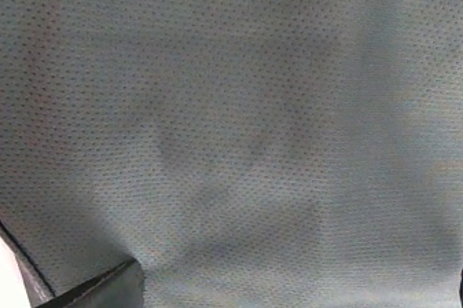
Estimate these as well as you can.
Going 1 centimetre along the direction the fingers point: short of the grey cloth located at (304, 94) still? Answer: yes
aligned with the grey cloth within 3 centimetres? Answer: no
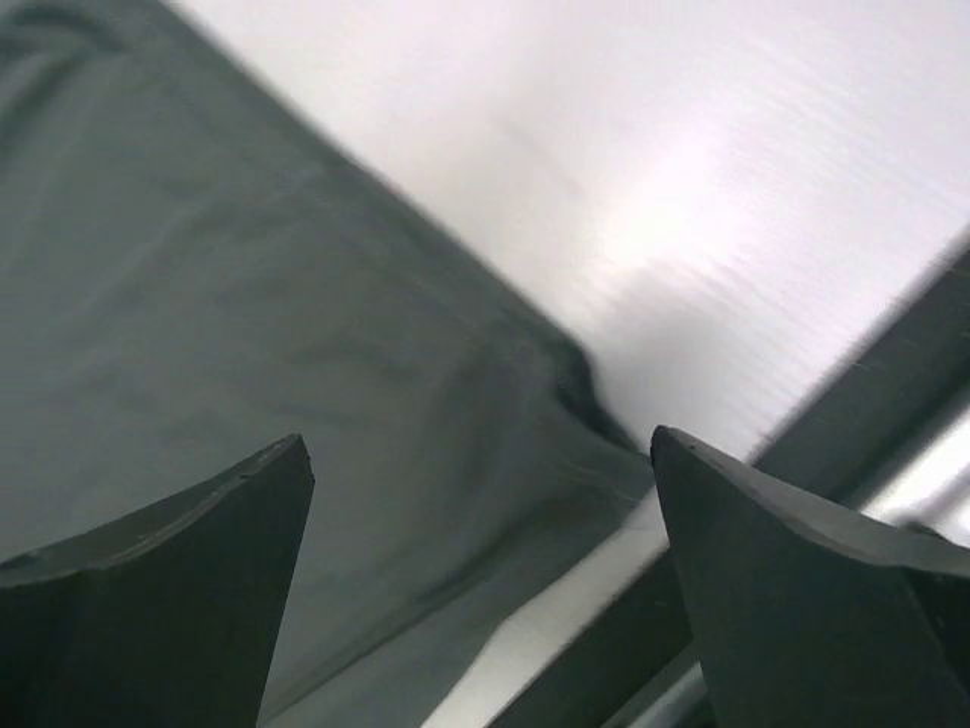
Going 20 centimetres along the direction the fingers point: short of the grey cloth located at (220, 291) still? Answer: no
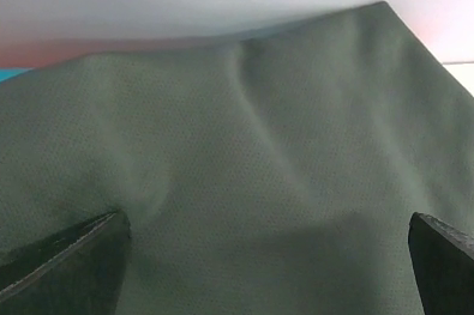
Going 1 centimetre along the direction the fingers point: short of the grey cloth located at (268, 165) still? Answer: yes
